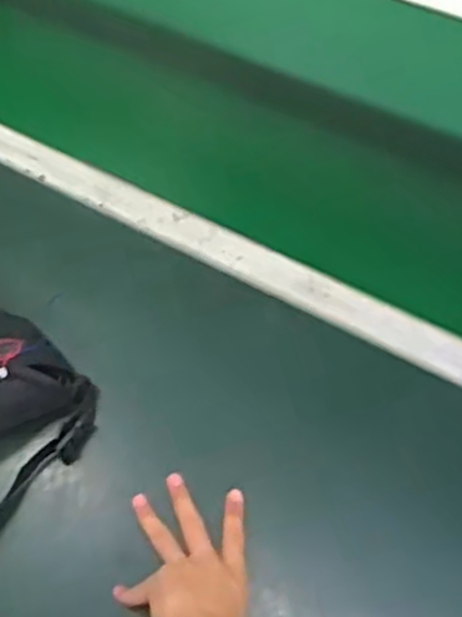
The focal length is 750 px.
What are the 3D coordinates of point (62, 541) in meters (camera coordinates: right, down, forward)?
(-0.152, 0.201, 0.704)

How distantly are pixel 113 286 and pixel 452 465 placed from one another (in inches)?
14.17

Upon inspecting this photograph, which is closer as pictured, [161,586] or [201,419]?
[161,586]

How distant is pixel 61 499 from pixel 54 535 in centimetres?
3.0

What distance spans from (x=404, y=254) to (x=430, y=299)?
0.328ft

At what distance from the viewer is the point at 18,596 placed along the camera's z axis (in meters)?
0.683

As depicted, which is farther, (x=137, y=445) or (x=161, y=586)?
(x=137, y=445)

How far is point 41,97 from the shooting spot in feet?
4.141

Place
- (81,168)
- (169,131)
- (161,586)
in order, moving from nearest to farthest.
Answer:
(161,586) < (81,168) < (169,131)

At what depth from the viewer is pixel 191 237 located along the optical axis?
2.637 ft

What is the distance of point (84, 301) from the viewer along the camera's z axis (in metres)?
0.779

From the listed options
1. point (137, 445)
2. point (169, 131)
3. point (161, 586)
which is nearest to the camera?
point (161, 586)

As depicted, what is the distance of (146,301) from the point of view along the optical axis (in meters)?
0.786

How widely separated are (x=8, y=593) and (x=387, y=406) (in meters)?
0.378

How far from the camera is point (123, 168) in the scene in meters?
1.333

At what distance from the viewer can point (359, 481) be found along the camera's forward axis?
0.756 metres

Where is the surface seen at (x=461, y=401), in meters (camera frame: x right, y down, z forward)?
(0.206, 0.078, 0.736)

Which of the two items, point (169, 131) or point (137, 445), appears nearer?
point (137, 445)

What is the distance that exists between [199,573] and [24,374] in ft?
0.744

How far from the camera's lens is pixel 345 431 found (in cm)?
76.4

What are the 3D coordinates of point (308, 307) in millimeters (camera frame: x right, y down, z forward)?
(75, -6, 776)

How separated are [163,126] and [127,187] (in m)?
0.491

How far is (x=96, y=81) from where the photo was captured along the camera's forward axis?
124.2 centimetres
